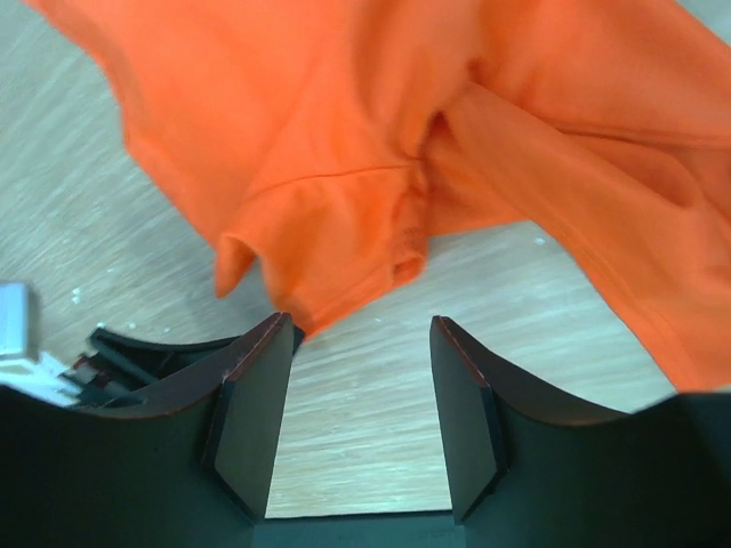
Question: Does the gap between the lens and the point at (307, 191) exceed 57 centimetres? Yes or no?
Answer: No.

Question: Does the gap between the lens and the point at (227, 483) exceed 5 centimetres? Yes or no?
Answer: Yes.

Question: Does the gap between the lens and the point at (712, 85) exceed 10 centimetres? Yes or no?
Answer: Yes.

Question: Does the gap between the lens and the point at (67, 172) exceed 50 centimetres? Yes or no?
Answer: No.

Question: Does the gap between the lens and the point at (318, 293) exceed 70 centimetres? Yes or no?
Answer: No.

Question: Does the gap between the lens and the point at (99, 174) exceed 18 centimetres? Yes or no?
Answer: Yes.

